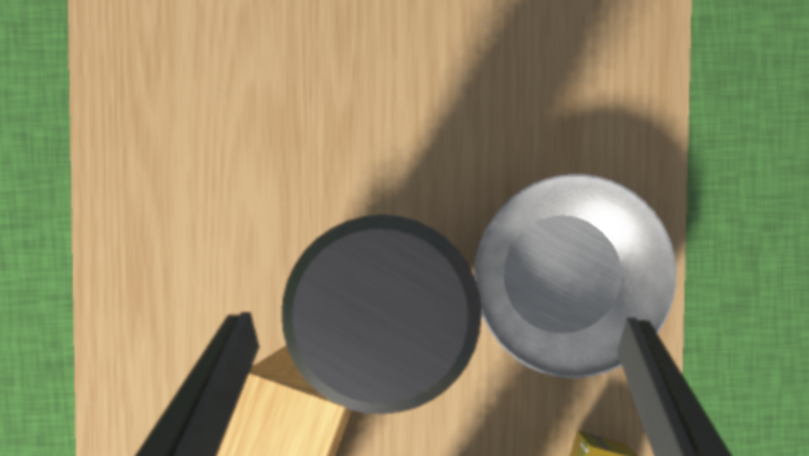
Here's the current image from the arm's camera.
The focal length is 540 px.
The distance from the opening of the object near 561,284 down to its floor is 2.5 cm.
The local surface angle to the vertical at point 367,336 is 90 deg.
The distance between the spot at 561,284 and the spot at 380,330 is 15.3 cm.
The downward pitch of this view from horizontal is 86 deg.
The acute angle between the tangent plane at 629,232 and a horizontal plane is 47 deg.
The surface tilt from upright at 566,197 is 41 deg.
